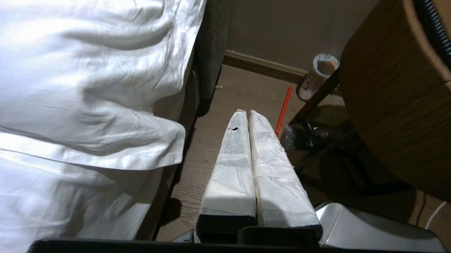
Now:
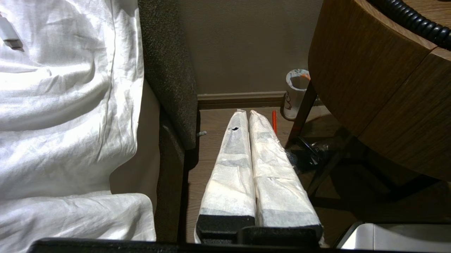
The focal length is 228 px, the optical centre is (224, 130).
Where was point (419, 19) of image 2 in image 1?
out of view
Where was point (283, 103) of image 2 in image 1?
[301, 82]
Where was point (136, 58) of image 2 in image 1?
[199, 6]
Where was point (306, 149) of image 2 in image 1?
[307, 130]
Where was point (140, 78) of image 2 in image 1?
[197, 26]
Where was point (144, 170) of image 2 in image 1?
[172, 105]
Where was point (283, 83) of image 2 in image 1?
[308, 63]
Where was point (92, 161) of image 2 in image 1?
[152, 87]
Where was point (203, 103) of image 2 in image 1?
[228, 59]
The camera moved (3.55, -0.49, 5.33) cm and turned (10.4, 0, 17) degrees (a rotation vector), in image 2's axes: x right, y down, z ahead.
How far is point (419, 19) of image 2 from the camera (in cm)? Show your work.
In image 1: out of view, so can't triangulate
Estimated depth ≈ 21.0 cm
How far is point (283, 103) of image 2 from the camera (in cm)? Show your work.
In image 1: (301, 82)
Lens distortion: small
With the camera's turn undone = (301, 82) rotated by (-10.4, 0, -17) degrees = (288, 104)
Shift in x = 288 − 283 = 5 px, too small to triangulate
Estimated depth ≈ 87.3 cm
